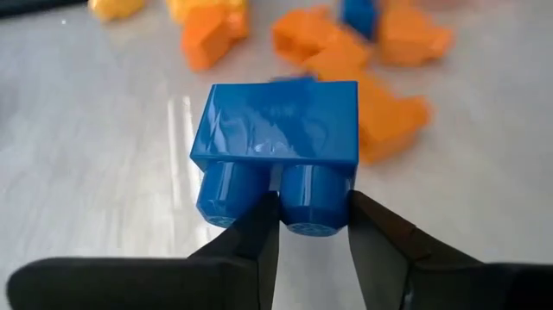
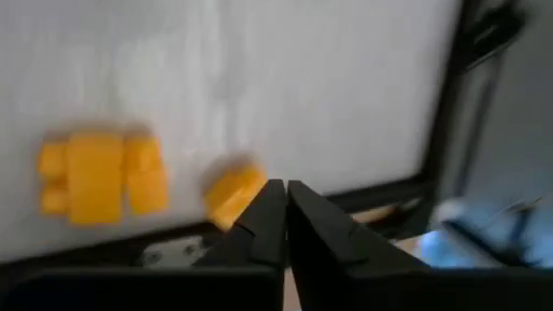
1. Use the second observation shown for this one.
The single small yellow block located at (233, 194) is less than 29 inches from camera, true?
yep
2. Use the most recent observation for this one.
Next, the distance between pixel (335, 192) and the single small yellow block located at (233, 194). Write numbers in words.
five inches
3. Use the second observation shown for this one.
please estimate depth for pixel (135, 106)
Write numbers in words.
ten inches
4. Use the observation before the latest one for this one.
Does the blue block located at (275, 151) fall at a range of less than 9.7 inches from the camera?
yep
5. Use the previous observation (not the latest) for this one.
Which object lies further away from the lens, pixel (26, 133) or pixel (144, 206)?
pixel (26, 133)
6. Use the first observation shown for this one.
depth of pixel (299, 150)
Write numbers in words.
four inches
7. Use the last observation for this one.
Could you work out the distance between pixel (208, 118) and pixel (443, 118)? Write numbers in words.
ten inches
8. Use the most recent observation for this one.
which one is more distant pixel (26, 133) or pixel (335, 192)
pixel (335, 192)
